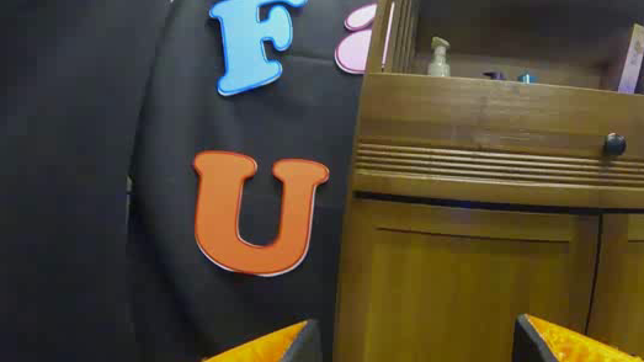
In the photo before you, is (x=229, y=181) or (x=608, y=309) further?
(x=229, y=181)

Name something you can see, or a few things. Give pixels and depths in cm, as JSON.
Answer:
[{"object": "wooden double-door shoe cabinet", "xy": [560, 133], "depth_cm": 34.0}]

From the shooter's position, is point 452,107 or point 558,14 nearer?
point 452,107

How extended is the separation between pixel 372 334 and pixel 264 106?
601mm

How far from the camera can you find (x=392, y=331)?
38.8cm

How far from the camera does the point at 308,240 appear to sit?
0.795 metres

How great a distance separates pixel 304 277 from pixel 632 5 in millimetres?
980

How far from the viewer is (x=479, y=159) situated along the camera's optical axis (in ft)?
1.181

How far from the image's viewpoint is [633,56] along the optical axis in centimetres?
49.5

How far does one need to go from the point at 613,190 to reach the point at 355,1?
76.1 cm

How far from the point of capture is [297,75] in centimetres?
83.6

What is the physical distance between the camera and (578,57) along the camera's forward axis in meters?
0.719

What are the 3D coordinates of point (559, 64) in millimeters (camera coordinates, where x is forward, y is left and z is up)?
(732, -525, 298)

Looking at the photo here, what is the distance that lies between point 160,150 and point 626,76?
3.049ft

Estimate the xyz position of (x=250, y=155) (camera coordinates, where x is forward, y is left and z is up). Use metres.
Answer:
(0.831, 0.154, 0.058)

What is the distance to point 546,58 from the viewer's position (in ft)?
2.425

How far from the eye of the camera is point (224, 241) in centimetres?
81.6
